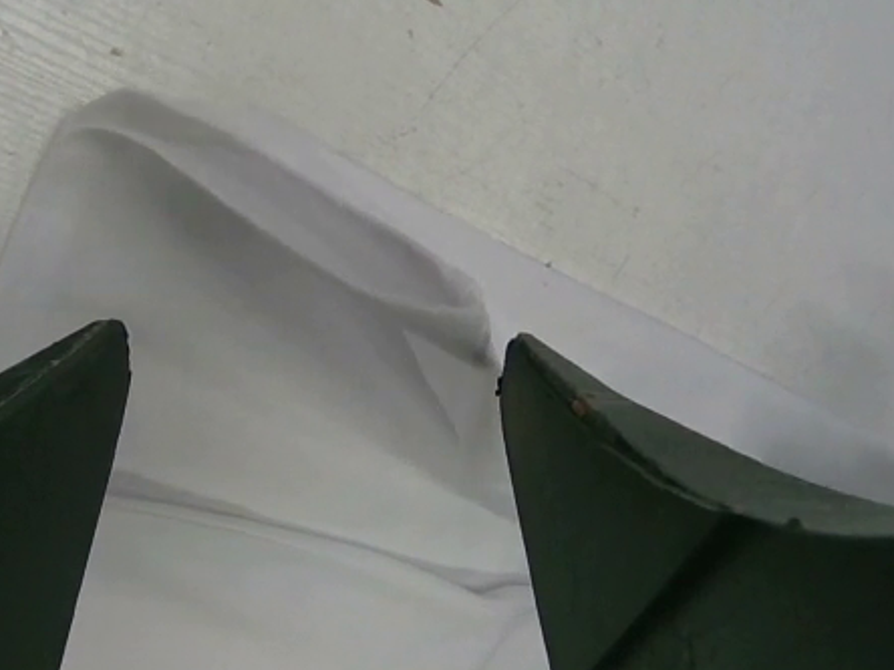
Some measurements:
### Which side of the fingers is the white cloth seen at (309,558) on, and how far over?
0.7 cm to the left

